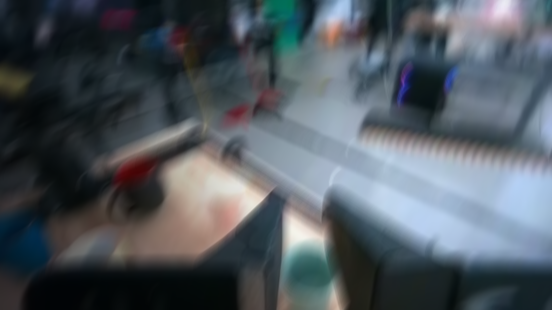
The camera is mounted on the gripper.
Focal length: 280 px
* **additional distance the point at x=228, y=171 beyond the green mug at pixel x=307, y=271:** 0.31 m.
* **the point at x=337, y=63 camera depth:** 4.23 m.
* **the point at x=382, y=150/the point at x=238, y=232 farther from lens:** The point at x=382, y=150.
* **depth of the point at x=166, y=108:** 3.30 m.
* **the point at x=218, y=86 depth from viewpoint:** 3.74 m.
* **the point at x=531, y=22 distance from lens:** 2.11 m.
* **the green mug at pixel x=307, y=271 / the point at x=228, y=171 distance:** 0.40 m.
